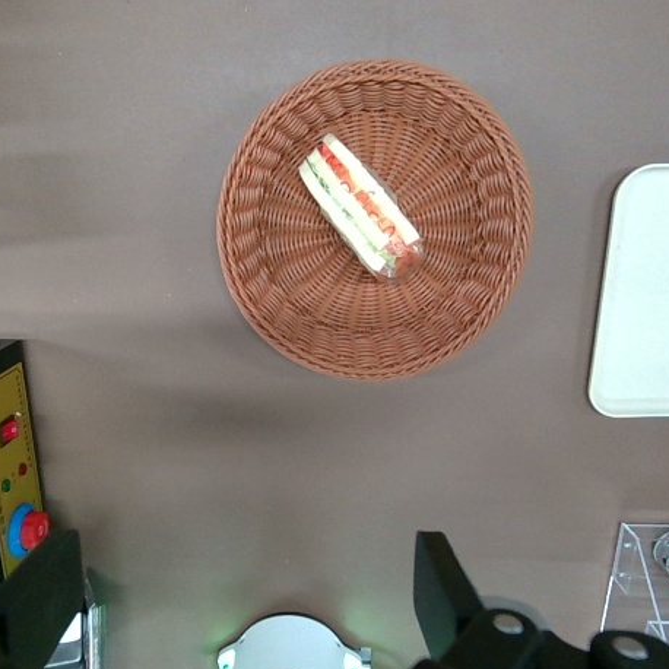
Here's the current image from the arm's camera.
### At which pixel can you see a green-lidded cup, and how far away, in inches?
Not in frame

### Where in the image do you see the sandwich, and how far from the camera (in inches)?
[361, 208], 18.9 in

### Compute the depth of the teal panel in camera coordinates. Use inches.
Teal panel not found

### Find the round reddish-brown wicker basket. Give the pixel, then the depth in inches.
[276, 287], 23.2 in

